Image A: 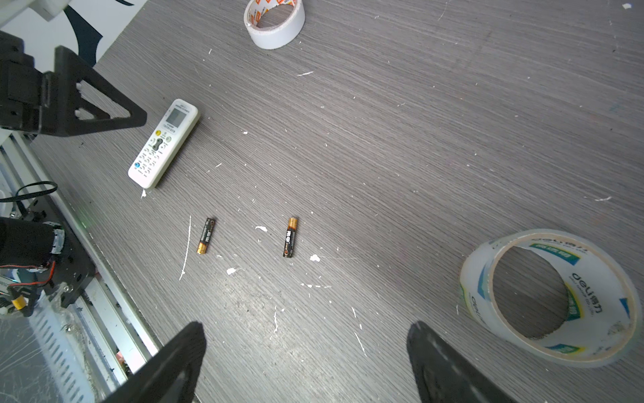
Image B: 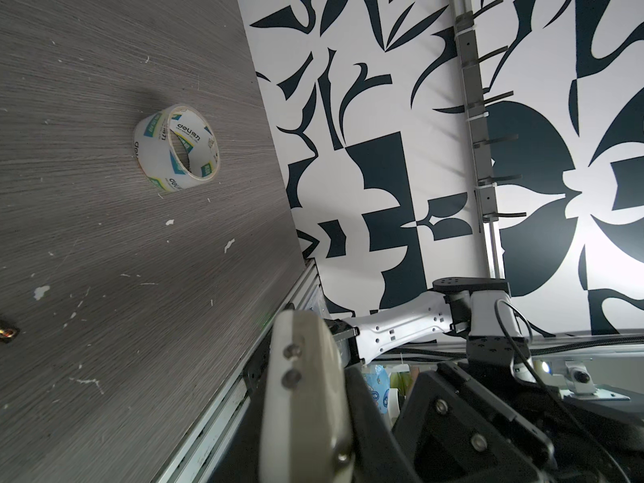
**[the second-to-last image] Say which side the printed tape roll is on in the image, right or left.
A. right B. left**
A

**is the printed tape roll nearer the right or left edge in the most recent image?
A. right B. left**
B

